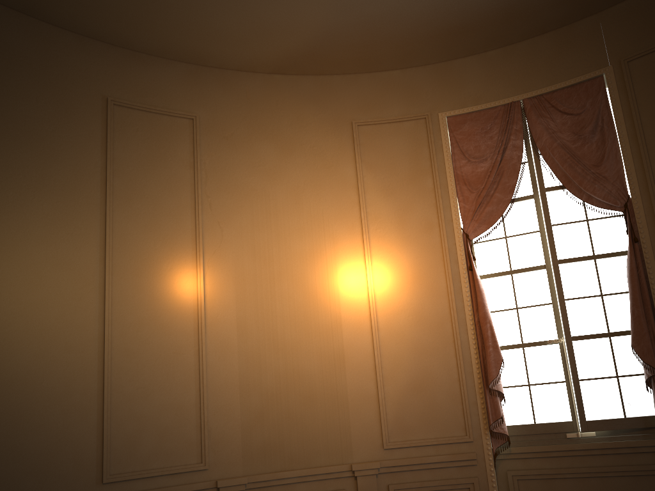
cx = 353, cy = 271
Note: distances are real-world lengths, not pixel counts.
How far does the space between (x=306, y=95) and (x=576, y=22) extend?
2367 millimetres

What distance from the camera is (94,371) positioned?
3.85 metres

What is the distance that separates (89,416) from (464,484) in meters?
2.74

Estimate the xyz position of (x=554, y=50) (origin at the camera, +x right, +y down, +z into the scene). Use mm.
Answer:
(1692, -1864, 4784)

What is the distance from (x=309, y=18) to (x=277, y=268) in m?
1.98

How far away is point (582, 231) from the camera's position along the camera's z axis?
4584 mm

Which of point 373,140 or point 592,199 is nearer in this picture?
point 592,199

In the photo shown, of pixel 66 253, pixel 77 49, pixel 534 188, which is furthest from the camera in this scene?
pixel 534 188

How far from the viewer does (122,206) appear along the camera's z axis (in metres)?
4.23

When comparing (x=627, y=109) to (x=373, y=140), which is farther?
(x=373, y=140)

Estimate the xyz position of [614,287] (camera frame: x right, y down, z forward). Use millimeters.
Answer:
(2042, 123, 4443)

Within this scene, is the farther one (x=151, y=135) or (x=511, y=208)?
(x=511, y=208)

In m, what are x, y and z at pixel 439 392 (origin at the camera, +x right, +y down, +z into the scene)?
(0.69, 0.96, 4.52)

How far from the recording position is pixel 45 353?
368 cm

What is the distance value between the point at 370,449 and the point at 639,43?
3.79m

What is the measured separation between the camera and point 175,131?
182 inches

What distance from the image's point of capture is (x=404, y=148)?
5004 mm

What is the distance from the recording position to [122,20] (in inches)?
167

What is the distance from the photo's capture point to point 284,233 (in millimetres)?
4735

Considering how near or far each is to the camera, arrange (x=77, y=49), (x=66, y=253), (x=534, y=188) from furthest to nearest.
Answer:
(x=534, y=188), (x=77, y=49), (x=66, y=253)

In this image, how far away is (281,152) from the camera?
193 inches

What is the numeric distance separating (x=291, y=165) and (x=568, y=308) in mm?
2568

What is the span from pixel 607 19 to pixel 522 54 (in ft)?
2.28
